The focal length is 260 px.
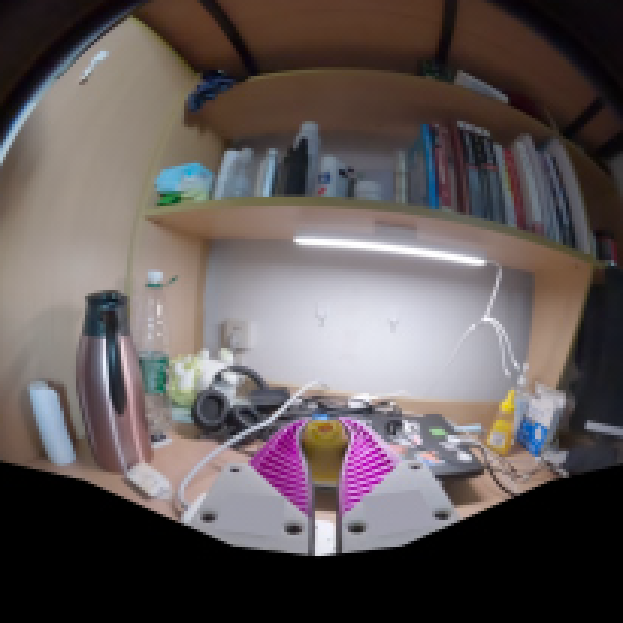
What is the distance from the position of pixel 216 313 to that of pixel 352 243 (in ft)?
1.850

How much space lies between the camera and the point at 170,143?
0.479 m

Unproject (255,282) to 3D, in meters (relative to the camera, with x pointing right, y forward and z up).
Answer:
(-0.179, 0.832, 0.092)

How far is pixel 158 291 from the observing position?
45.6cm

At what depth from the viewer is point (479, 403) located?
569 millimetres

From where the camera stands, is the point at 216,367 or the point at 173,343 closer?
the point at 216,367

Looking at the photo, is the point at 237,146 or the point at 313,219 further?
the point at 237,146

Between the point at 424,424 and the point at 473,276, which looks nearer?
the point at 424,424

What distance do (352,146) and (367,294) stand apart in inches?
19.48

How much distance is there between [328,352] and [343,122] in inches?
27.05

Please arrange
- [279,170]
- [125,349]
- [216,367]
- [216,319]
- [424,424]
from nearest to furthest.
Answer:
1. [125,349]
2. [279,170]
3. [424,424]
4. [216,367]
5. [216,319]

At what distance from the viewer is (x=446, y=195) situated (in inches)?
16.11

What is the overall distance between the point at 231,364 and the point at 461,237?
0.586 meters

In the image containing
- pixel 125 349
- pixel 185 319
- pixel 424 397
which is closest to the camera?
pixel 125 349

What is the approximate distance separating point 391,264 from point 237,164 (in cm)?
52.4

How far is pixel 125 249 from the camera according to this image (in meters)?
0.447

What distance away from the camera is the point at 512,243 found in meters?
0.380

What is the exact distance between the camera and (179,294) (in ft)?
2.130

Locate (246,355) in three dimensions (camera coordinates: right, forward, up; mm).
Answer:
(-212, 839, -142)

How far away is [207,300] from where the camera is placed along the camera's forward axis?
857mm

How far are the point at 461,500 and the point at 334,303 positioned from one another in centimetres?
63.0

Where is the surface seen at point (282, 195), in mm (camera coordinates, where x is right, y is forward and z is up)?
(-50, 427, 202)

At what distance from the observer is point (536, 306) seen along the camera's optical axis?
1.740ft
